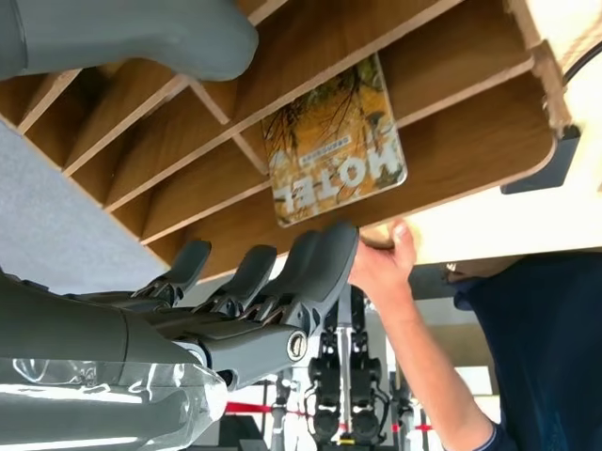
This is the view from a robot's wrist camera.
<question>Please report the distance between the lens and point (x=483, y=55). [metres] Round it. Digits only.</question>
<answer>0.12</answer>
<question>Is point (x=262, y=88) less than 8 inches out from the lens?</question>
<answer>Yes.</answer>
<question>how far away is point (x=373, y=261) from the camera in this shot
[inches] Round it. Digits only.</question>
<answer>17</answer>
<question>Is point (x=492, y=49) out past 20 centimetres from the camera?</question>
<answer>No.</answer>
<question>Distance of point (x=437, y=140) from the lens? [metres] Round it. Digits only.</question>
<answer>0.15</answer>
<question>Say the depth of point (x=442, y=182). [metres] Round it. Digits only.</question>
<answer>0.14</answer>
